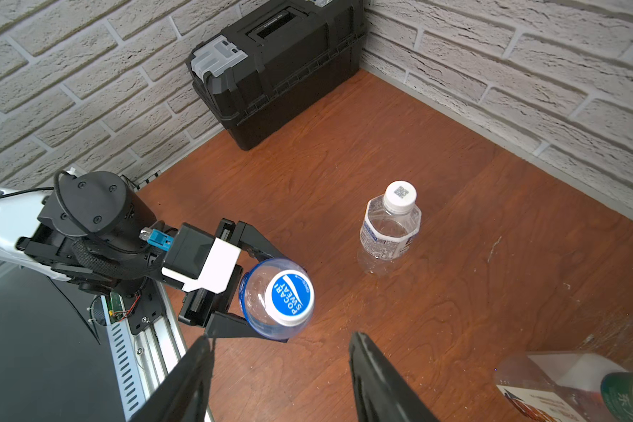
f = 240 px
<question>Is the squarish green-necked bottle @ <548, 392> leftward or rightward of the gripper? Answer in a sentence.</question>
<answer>That's right.</answer>
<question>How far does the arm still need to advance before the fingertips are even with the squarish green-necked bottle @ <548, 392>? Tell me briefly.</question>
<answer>The squarish green-necked bottle @ <548, 392>: 81 mm.</answer>
